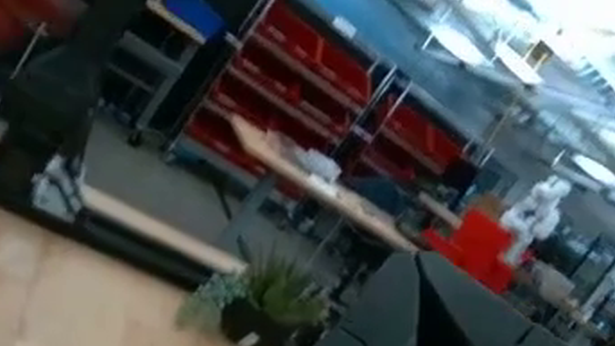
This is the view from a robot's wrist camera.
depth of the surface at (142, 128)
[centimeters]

around 442.8 centimeters

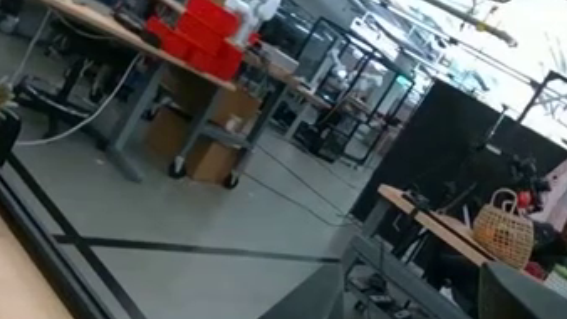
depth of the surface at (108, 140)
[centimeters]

around 344.2 centimeters

